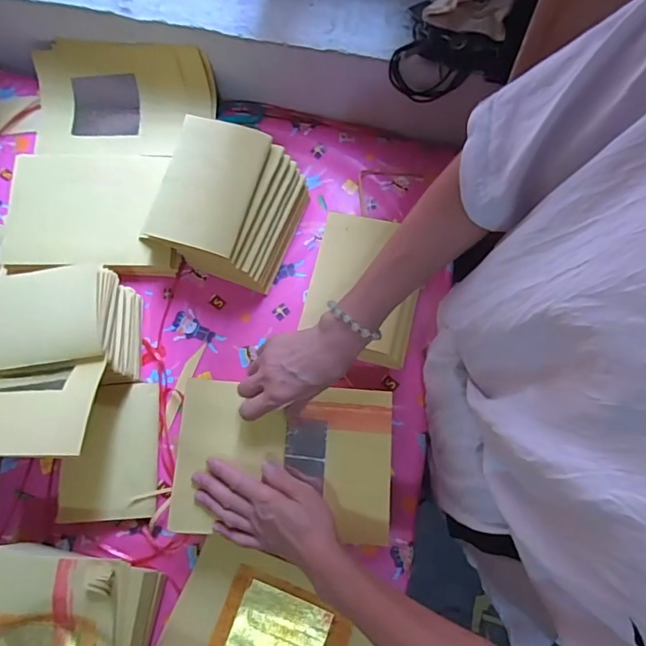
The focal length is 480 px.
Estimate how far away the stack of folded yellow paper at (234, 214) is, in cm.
61.2
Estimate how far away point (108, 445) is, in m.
0.586
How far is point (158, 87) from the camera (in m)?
0.670
